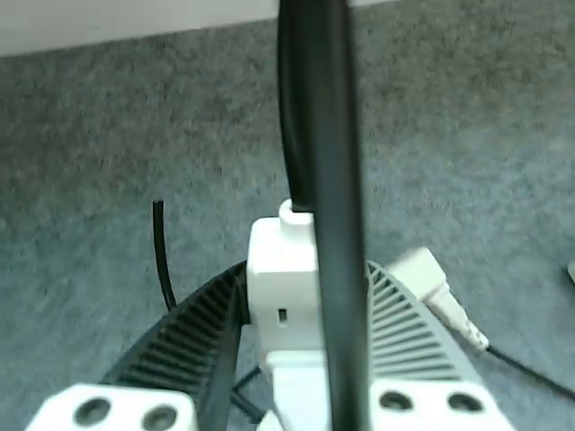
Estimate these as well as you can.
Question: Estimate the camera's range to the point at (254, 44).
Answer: 0.276m.

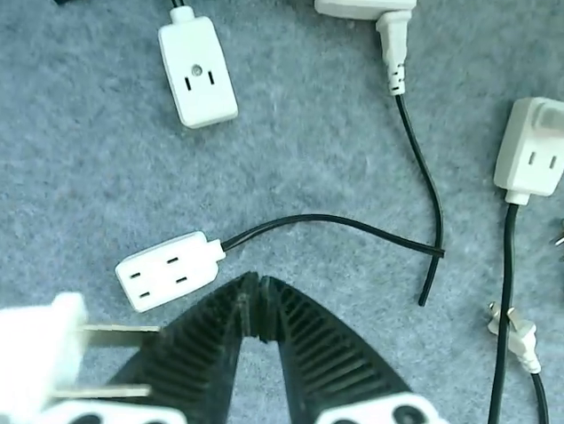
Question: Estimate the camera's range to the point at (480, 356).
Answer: 0.241m.

